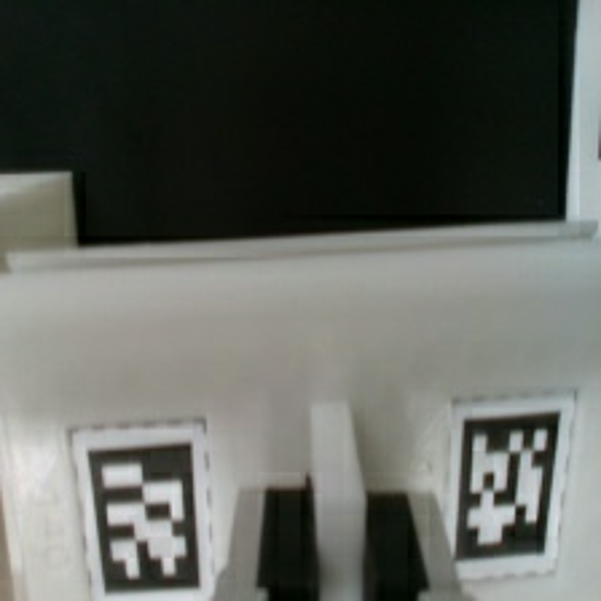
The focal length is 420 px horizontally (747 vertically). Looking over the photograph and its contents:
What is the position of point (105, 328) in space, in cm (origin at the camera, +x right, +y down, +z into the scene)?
(-3.6, 0.3, 7.6)

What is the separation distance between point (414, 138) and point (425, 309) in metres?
0.077

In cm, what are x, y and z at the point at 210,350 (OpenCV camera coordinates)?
(-1.7, 0.6, 7.8)

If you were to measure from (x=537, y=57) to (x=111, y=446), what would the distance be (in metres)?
0.147

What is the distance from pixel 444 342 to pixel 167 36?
104 millimetres

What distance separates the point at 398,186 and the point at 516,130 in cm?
4.2

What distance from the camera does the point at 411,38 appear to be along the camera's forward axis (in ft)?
0.465

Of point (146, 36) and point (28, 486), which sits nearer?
point (28, 486)

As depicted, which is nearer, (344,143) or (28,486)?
(28,486)

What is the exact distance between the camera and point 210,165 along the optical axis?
0.469 ft

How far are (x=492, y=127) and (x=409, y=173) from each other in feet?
0.098

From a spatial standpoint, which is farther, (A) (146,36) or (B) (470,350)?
(A) (146,36)

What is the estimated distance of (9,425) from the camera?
3.10 inches

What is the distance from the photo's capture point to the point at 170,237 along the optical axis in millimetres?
146

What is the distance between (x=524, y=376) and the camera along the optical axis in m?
0.082

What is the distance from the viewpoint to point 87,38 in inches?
5.30

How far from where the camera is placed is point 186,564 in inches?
3.37

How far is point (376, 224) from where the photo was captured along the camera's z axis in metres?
0.150

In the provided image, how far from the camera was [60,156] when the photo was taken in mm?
139

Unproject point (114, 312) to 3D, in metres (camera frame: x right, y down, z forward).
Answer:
(-0.034, 0.002, 0.076)

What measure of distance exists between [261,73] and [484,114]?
77mm
